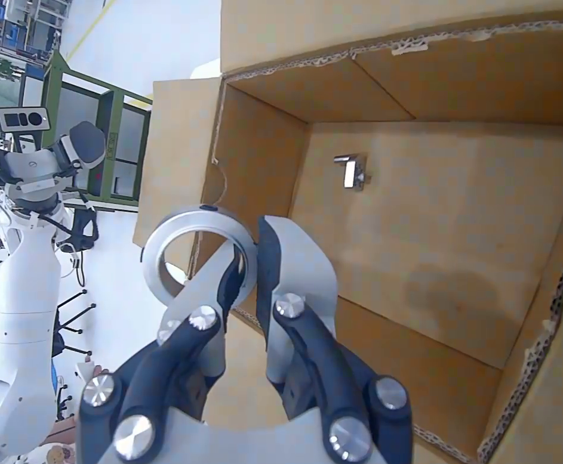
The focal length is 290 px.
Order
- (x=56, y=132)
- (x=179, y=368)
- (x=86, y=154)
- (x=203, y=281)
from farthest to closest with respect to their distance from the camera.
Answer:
(x=56, y=132) > (x=86, y=154) > (x=203, y=281) > (x=179, y=368)

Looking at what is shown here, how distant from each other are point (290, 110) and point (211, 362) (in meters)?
0.342

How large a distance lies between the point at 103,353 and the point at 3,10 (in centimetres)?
583.2

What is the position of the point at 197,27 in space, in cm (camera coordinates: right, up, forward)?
(-56.3, 136.2, 182.6)

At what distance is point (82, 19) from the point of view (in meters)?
3.883

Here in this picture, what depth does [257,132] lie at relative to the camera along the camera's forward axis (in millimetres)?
351

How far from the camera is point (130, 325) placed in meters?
2.170

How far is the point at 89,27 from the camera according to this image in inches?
141.54

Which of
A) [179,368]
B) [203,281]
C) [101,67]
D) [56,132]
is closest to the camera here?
[179,368]

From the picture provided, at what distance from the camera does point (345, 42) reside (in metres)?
0.200

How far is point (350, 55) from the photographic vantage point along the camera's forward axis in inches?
7.89

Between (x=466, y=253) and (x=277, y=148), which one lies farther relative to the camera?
(x=277, y=148)

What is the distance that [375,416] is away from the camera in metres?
0.065

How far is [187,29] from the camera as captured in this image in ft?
6.247

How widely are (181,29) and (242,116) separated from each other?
87.21 inches

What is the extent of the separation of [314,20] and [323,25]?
1.1cm

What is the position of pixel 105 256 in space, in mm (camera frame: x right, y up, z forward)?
(-1752, -237, 2628)

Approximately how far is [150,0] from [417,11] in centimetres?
318.3

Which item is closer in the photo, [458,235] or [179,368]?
[179,368]

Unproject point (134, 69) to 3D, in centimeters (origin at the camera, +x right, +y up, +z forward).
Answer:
(-135.6, 149.2, 246.9)

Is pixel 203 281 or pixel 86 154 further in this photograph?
pixel 86 154

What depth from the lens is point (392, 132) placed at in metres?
0.337

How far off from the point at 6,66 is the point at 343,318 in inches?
282.59
